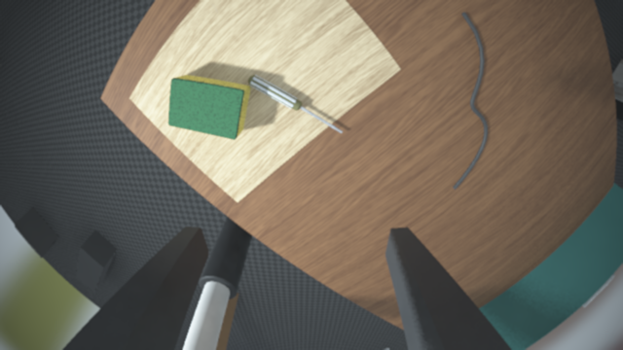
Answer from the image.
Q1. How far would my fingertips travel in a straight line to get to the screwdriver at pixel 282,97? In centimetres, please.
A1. 23.7 cm

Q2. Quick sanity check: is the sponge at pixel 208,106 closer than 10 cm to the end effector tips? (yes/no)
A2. no

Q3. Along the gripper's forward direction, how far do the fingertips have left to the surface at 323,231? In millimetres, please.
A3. 259 mm

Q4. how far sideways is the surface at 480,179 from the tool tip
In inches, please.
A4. 12.1 in to the right

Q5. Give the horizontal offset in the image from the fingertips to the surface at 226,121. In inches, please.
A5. 4.0 in to the left

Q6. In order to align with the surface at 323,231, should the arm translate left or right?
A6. right

